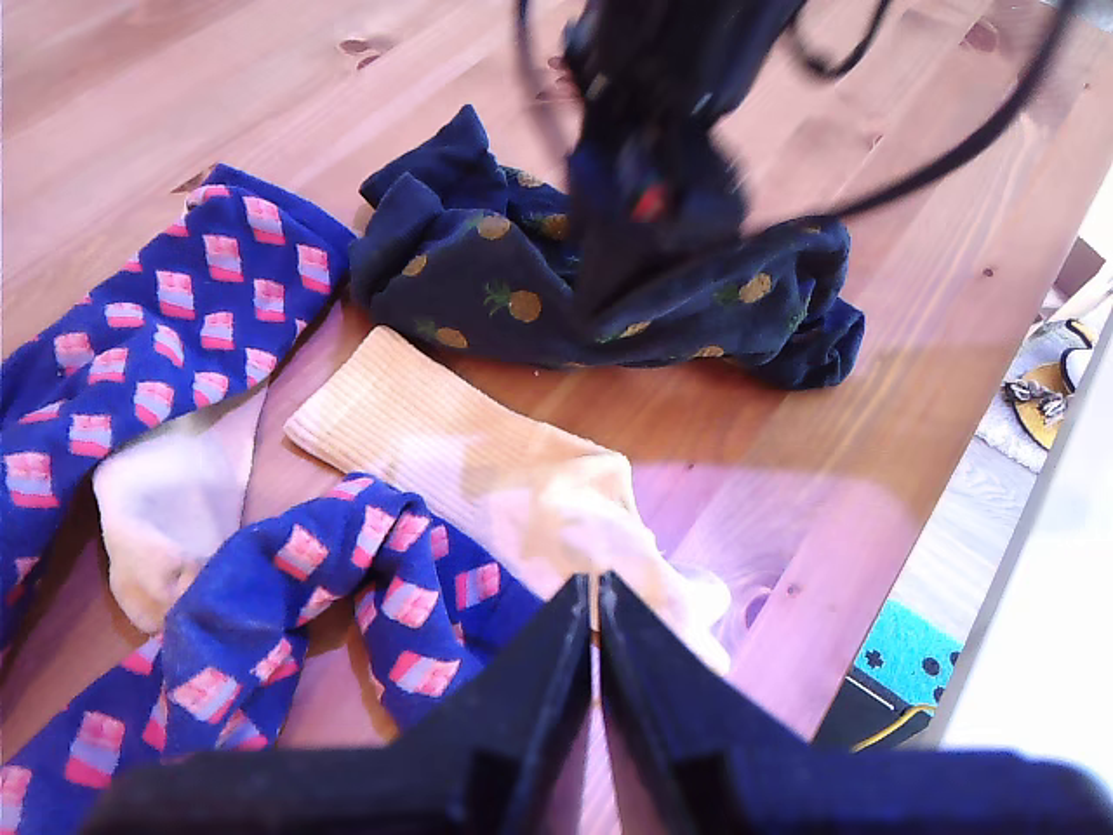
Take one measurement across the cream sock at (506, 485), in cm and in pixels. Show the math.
True size ≈ 20.6 cm
Opposite edges: (324, 386), (728, 606)
Size in pixels = √((728 − 324)² + (606 − 386)²) = 460 px
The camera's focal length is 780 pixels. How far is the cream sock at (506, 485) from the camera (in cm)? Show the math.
Distance = focal length × true size ÷ size in pixels = 780 × 20.6 ÷ 460 = 34.9 cm
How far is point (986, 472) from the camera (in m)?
1.254
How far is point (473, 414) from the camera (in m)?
0.371
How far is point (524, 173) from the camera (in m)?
0.430
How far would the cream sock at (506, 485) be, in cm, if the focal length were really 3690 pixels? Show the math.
Distance = focal length × true size ÷ size in pixels = 3690 × 20.6 ÷ 460 = 165.2 cm
